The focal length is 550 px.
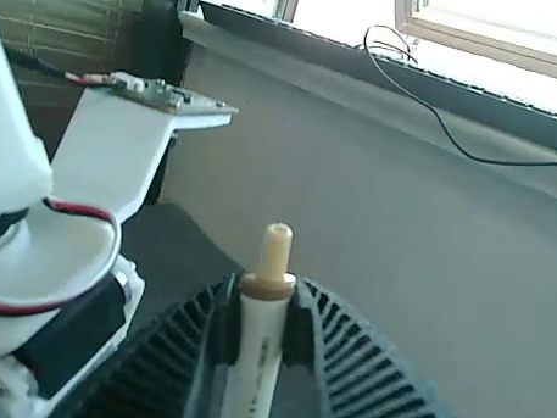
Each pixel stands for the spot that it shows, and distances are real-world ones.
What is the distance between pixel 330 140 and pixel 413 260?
149mm

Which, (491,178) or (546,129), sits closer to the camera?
(546,129)

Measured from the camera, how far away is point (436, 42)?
37.35 inches

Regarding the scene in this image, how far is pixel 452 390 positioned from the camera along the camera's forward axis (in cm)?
50.4

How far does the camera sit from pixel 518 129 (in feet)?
1.336

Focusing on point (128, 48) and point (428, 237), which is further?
point (128, 48)

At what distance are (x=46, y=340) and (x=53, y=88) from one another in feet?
1.941

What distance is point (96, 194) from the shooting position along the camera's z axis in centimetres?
16.8

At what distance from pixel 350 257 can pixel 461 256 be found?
0.125 m

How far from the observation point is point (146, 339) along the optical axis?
10.4 cm

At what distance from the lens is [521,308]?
1.471 ft

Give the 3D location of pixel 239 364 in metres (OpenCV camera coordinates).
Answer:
(-0.009, 0.035, 0.127)

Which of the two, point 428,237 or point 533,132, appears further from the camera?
point 428,237

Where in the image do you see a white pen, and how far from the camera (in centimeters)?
(254, 379), 12.7 centimeters

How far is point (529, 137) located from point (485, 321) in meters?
0.166

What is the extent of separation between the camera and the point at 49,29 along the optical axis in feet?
2.081

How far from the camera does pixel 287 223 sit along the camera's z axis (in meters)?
0.630

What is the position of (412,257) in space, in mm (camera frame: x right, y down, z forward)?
(126, 46, 516)
